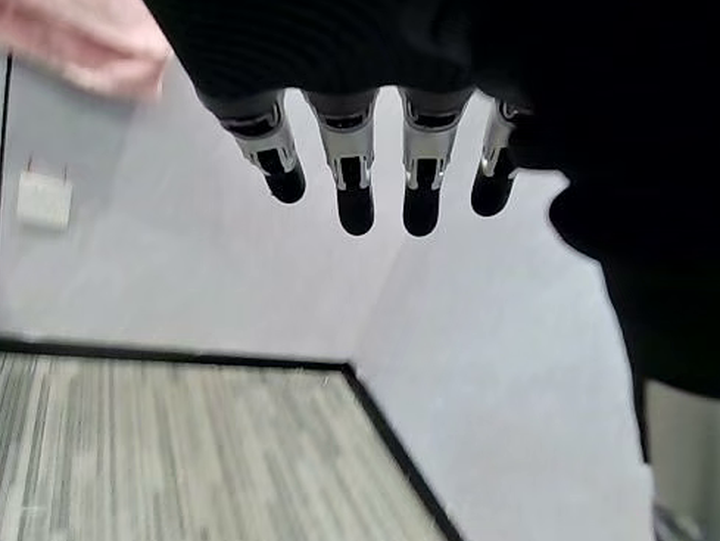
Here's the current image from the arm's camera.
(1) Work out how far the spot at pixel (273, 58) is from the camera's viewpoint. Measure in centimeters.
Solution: 7.9 cm
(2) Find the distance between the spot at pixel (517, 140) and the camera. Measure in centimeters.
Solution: 8.0 cm
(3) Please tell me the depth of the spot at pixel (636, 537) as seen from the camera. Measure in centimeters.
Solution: 58.6 cm
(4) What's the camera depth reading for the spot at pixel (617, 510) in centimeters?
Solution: 61.3 cm
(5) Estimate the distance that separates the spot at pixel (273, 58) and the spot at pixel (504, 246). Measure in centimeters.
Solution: 88.9 cm
